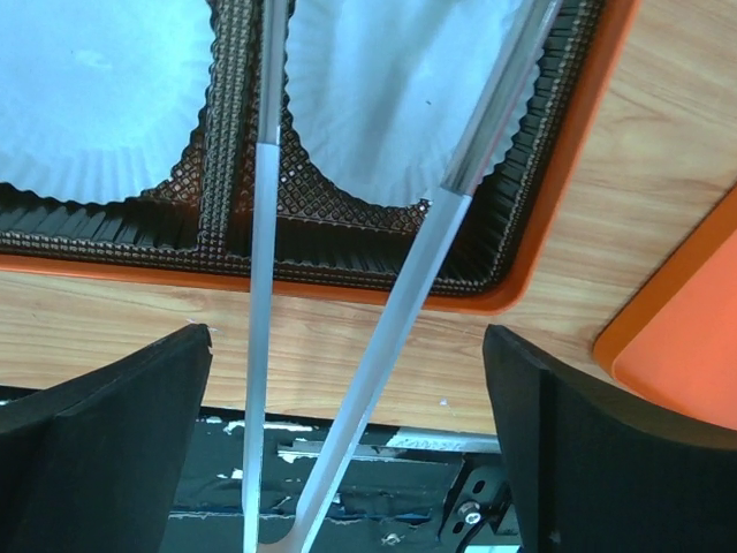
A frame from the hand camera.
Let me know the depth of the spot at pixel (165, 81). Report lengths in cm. Around 16 cm
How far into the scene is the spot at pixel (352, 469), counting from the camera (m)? Around 0.28 m
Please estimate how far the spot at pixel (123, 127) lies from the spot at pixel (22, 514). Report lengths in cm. Around 13 cm
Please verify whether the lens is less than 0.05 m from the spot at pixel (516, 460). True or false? False
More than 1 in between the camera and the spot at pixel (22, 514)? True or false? True
